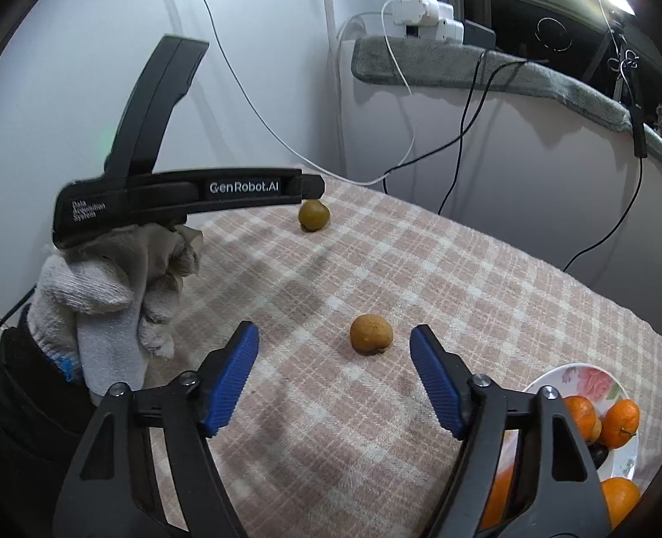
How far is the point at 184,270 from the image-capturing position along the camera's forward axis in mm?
140

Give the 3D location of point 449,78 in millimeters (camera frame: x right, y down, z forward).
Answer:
(163, -261, 259)

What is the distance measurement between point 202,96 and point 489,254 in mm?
365

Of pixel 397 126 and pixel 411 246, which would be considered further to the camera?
pixel 397 126

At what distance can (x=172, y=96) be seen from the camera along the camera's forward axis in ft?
0.278

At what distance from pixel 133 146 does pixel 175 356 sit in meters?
0.172

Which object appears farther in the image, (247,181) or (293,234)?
(293,234)

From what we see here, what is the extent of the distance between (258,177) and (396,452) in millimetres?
177

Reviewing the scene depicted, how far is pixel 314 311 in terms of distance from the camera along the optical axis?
20.9cm

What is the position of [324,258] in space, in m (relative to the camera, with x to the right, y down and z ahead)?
(-0.006, -0.010, 0.247)

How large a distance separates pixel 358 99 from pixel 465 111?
19.1cm

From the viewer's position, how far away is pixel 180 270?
0.139m

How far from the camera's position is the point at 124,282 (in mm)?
90

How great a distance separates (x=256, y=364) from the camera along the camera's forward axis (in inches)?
7.07

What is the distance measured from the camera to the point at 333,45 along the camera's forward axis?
320 mm

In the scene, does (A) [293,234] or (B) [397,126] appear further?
(B) [397,126]

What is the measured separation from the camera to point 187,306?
220mm

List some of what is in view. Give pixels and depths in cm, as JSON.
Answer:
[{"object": "checked cloth", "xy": [373, 255], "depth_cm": 24.2}]
